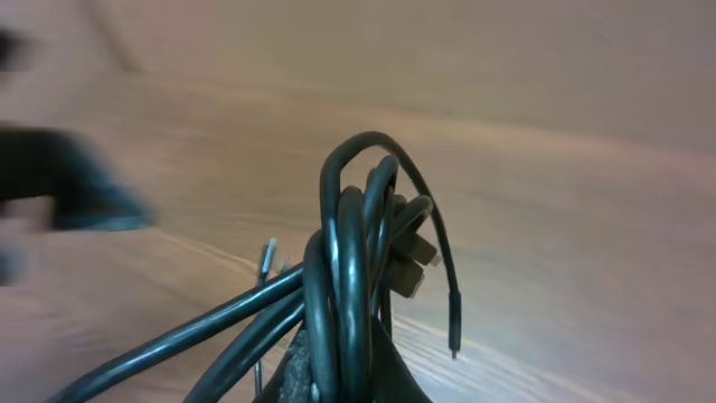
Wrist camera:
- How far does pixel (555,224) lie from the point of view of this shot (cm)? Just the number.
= 46.9
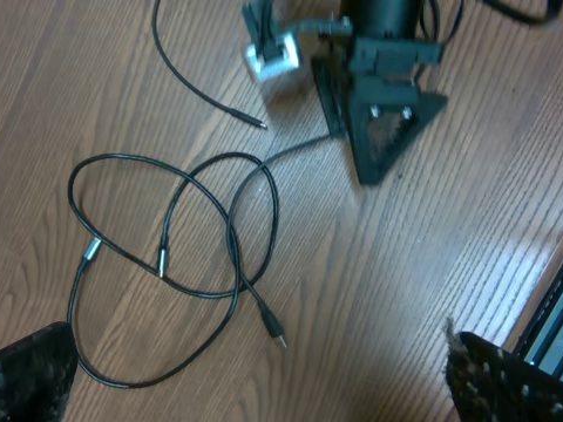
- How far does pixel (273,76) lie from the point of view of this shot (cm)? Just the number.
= 38.5
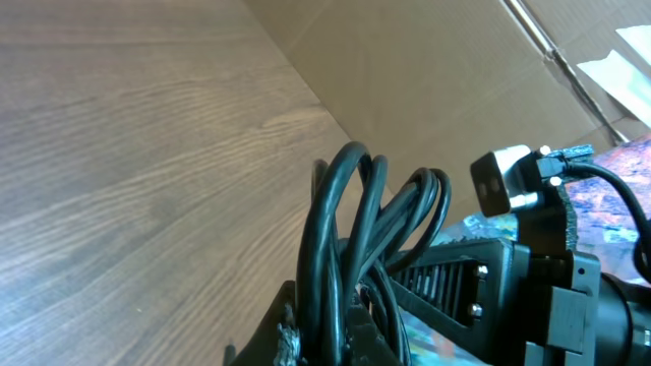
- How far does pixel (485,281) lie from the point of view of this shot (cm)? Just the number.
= 17.7
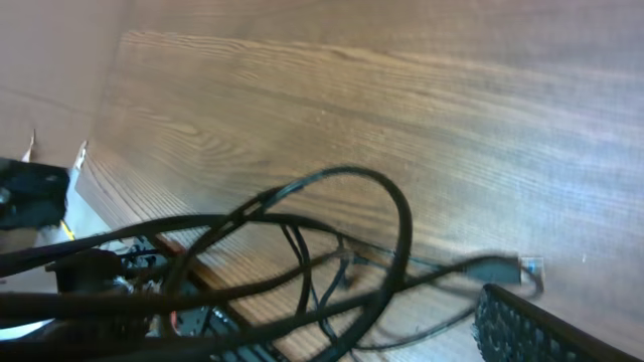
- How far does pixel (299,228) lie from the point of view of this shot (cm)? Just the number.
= 39.8
